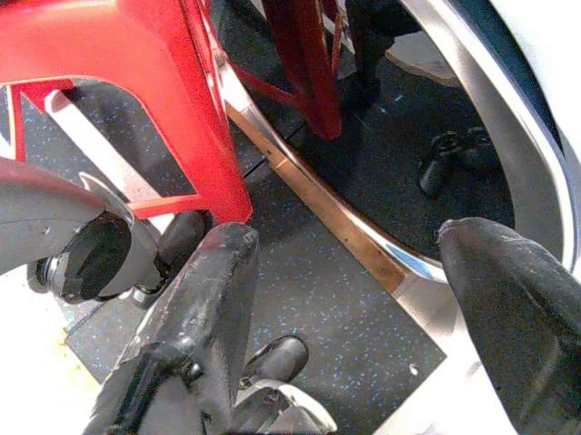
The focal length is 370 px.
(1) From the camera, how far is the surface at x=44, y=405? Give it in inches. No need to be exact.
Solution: Roughly 28 inches.
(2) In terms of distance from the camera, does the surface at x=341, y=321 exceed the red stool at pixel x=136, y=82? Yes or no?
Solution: yes
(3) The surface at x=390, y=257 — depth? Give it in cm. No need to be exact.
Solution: Somewhere near 75 centimeters.
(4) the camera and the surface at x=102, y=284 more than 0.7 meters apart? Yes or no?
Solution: no
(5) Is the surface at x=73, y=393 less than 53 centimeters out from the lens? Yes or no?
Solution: no
